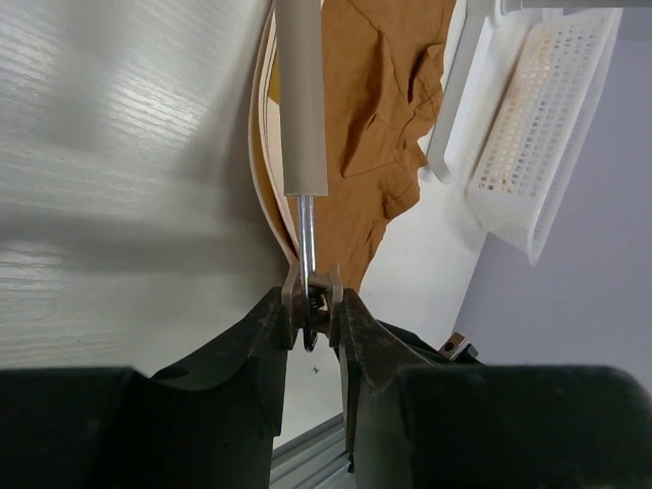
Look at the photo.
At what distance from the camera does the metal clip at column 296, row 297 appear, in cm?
14 cm
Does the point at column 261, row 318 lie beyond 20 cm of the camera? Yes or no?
no
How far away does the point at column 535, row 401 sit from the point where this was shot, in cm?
3 cm
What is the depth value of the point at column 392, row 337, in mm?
95 mm
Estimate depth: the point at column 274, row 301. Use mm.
126 mm
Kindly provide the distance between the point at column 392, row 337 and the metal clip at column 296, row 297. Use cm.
5 cm
